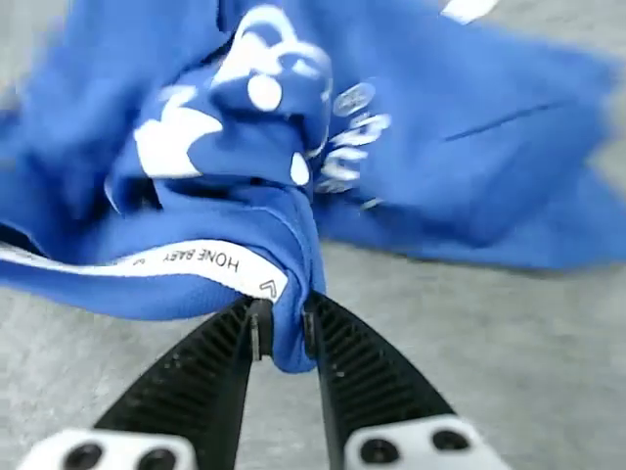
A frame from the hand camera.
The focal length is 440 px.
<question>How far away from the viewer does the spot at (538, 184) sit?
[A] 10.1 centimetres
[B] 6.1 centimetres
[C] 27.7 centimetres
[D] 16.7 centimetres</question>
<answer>D</answer>
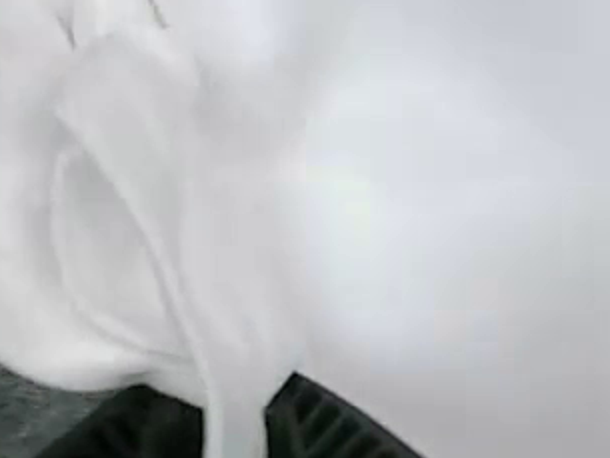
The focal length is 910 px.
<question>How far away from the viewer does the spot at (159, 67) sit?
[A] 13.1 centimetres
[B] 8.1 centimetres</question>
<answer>A</answer>
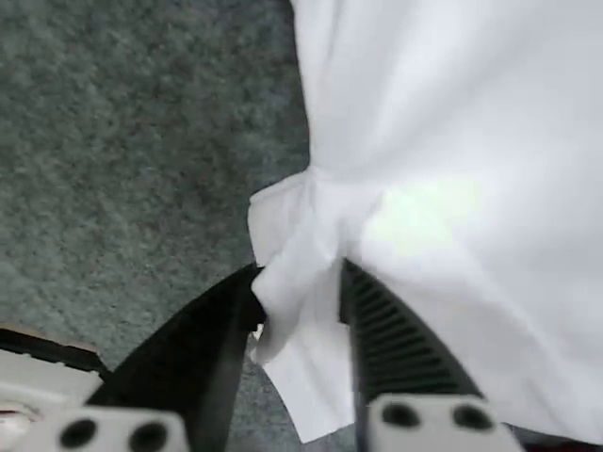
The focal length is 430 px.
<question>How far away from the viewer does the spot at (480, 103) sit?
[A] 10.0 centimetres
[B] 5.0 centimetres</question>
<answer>A</answer>
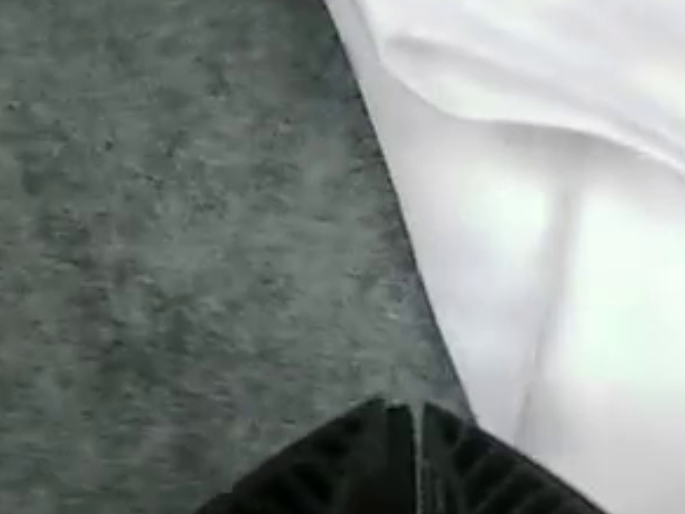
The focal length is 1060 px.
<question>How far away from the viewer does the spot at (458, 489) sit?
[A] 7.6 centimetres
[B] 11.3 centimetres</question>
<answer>B</answer>
